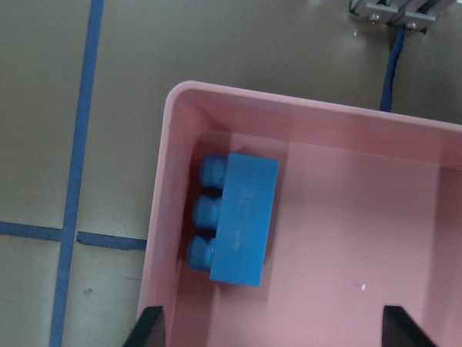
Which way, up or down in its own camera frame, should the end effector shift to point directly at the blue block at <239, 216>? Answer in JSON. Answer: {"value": "up"}
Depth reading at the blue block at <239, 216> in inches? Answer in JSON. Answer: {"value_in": 10.3}
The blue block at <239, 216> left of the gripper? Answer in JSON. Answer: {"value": true}
